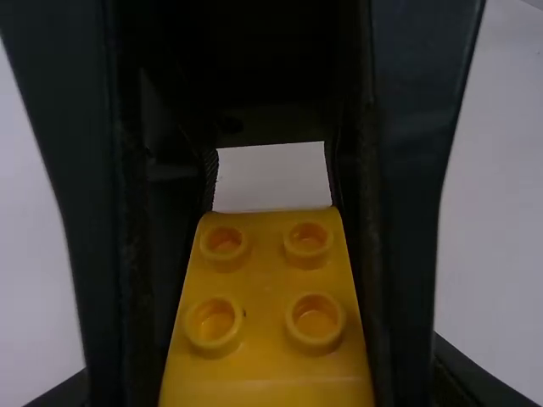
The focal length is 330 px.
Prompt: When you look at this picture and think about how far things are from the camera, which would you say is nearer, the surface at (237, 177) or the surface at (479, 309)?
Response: surface at (479, 309)

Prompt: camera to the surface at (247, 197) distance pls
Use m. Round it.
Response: 0.16

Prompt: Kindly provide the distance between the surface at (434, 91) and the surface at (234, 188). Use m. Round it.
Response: 0.13

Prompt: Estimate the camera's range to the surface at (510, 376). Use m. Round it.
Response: 0.10

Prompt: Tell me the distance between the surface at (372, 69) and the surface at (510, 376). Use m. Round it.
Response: 0.11

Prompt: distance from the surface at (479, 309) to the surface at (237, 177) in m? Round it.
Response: 0.12

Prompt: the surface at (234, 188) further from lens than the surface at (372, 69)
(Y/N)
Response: Y.

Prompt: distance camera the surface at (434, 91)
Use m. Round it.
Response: 0.04

